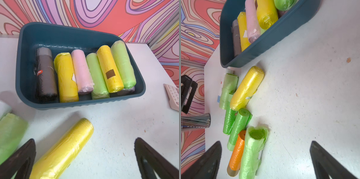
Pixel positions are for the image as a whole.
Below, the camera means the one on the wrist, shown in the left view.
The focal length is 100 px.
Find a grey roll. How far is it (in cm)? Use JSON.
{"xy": [46, 74], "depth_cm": 26.3}
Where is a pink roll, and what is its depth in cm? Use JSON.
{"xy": [81, 69], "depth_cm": 29.0}
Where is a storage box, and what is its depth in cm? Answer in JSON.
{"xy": [79, 104], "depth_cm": 21.8}
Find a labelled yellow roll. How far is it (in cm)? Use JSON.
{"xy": [109, 69], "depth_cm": 27.9}
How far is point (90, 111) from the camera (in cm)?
29.7
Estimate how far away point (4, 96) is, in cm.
24.8
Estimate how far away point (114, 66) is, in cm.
28.4
